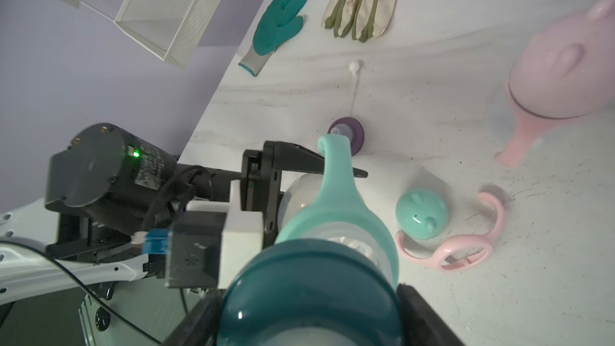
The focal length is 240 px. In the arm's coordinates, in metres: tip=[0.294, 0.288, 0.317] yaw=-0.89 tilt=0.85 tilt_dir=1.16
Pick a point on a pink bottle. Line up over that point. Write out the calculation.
Pink bottle: at (581, 60)
Spot straight below the gripper: (309, 301)
Gap right in the picture ≈ 0.145 m
Gap up in the picture ≈ 0.130 m
Picture right, in the arm's axes = (cos(yaw), sin(yaw)) = (cos(-0.89), sin(-0.89)) = (0.629, -0.777)
Picture up, in the arm's axes = (-sin(yaw), cos(yaw)) = (0.777, 0.629)
Move = gap right × picture right + gap up × picture up = 0.145 × (0.629, -0.777) + 0.130 × (0.777, 0.629) = (0.192, -0.031) m
Goal = tip + move = (0.294, 0.288) + (0.192, -0.031) = (0.486, 0.257) m
Length of the move = √(0.192² + (-0.031)²) = 0.194 m
Already lined up (within 0.02 m)? 0.194 ≥ 0.02, so no
